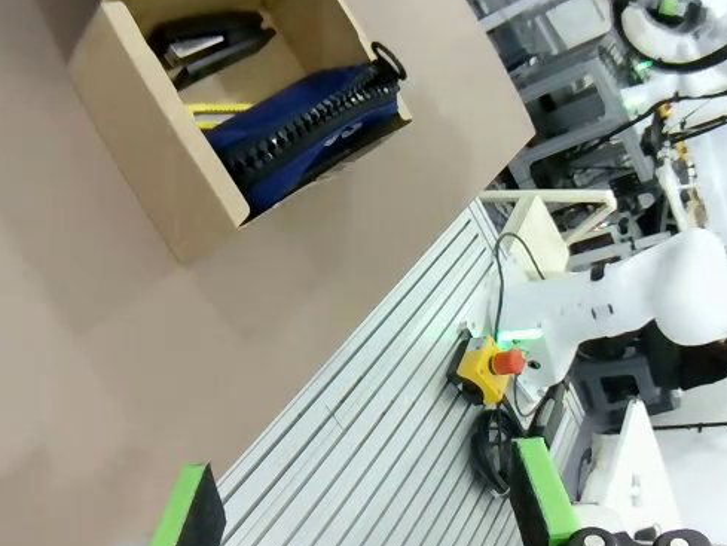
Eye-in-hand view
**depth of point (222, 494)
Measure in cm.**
50 cm

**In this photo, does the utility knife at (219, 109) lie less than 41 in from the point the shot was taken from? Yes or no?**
Yes

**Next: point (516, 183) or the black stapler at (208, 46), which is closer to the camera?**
The black stapler at (208, 46)

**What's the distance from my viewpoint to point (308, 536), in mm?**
557 mm

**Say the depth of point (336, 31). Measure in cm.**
48 cm

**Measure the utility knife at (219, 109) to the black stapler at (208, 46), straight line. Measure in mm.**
58 mm

